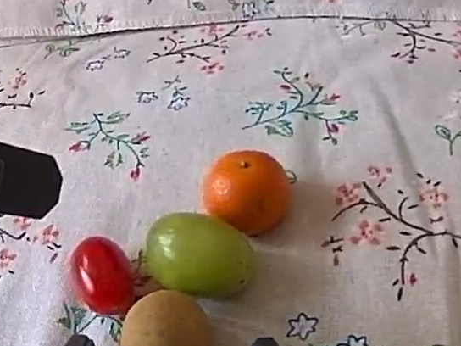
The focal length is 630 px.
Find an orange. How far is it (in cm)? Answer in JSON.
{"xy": [245, 189], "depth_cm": 21.4}
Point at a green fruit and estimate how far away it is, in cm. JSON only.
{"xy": [198, 254], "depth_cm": 19.8}
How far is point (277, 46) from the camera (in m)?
0.303
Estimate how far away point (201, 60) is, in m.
0.310
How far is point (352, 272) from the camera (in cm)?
20.3
